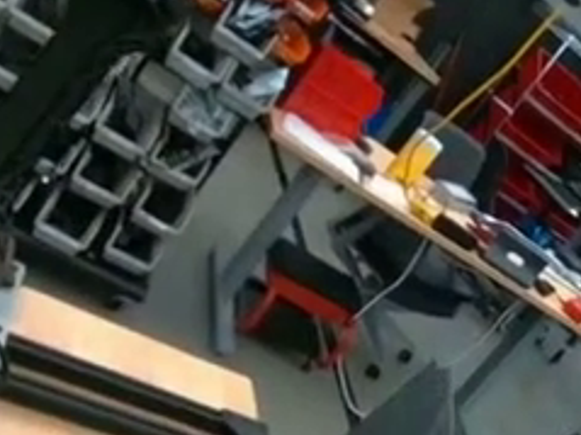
> Say the depth of the spot at pixel (268,421). (in metres) Tell me briefly.
About 2.60 metres from the camera.
> The spot at pixel (480,6): how much farther than the spot at pixel (280,125) (metres)? Tell me briefly.
My estimate is 2.73 metres.
> Can you estimate how far the spot at pixel (154,251) is from the spot at pixel (280,125) (metres)? Tell me briefly.
That's roughly 0.57 metres.
> If I'm looking through this camera, how far away is the spot at pixel (307,419) (metres)? Tell me briefly.
Depth: 2.75 metres.
> camera to the spot at pixel (154,251) distance pls
(in metres) Tell me briefly.
2.63 metres, roughly.
> If you stretched a string from the spot at pixel (365,331) straight to the spot at pixel (480,6), how long would it be (metres)? Tell me briefly.
It comes to 2.81 metres.
> Quick one: depth of the spot at pixel (431,132) (metres)? Tell me briefly.
Roughly 2.76 metres from the viewpoint.
> Is the spot at pixel (365,331) nearer than 1 metre to the camera or not?
No.
